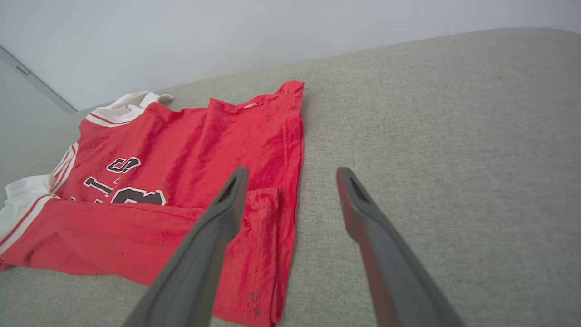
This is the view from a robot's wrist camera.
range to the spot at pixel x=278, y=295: 14.9 centimetres
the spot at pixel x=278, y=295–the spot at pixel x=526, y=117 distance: 25.9 centimetres
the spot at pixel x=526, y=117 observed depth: 18.7 centimetres
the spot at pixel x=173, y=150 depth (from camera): 27.2 centimetres
